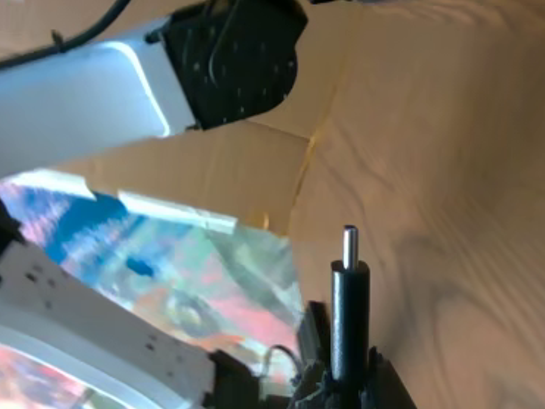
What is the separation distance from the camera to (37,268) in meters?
0.36

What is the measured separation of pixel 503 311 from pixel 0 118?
30.9 cm

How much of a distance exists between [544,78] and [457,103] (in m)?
0.11

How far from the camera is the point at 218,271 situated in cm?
102.2

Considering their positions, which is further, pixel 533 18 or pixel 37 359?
pixel 37 359

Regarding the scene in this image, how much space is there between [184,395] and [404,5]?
529 millimetres

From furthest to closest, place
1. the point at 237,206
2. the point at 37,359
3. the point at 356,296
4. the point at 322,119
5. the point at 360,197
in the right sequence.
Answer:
the point at 237,206 → the point at 322,119 → the point at 360,197 → the point at 37,359 → the point at 356,296

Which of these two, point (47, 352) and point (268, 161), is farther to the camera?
point (268, 161)

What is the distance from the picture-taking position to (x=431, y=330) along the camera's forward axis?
36.6 cm

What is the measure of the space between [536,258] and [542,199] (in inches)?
1.47

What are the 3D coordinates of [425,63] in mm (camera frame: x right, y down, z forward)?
(166, -152, 504)

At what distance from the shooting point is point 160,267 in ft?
3.31

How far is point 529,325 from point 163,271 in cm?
84.2

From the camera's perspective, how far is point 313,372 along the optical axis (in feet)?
0.28

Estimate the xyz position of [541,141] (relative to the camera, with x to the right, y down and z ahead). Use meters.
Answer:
(0.175, -0.041, 0.292)

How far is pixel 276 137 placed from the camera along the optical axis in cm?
89.8

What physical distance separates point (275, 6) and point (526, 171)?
0.633 feet

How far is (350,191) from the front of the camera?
2.105 feet

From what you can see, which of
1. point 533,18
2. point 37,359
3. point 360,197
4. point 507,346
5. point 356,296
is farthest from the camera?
point 360,197

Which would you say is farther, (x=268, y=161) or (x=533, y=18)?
(x=268, y=161)

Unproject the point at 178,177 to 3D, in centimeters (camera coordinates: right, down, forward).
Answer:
(-17.0, -5.0, 91.8)

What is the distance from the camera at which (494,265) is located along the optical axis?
30.8 centimetres

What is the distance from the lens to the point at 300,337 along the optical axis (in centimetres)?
61.1
